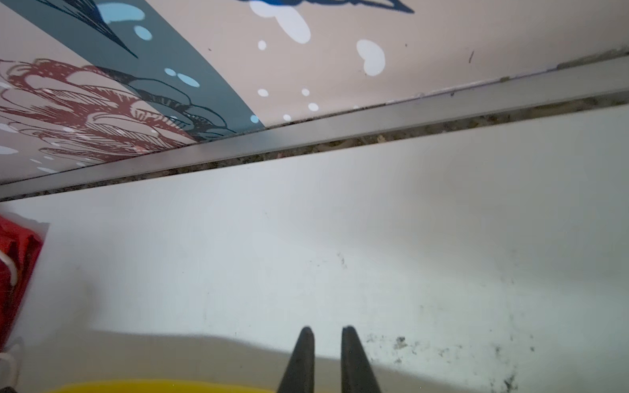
Operator: How far back is the spot at (19, 180) relative to the spot at (300, 234), as seen by the camera (centimeters)?
Robot: 24.3 centimetres
Operator: Say the depth of the spot at (79, 187). (in centimeters)
Robot: 36.3 centimetres
Operator: Depth reading at the spot at (179, 54) (centimeters)?
Robot: 19.3 centimetres
Operator: What's the depth to the spot at (160, 150) (centimeters)?
Robot: 32.1 centimetres
Operator: depth of the spot at (59, 201)
(in centimeters)
Robot: 34.0 centimetres
Operator: Distance of the spot at (112, 163) from the lens (centimeters)?
Robot: 34.5 centimetres
Operator: Give the 3D distance separating the spot at (179, 54) and the spot at (112, 163). (in centimeters)
Robot: 22.5 centimetres
Operator: What is the direct line distance between the spot at (300, 234) and the spot at (160, 150) (centimeters)?
Robot: 22.5 centimetres
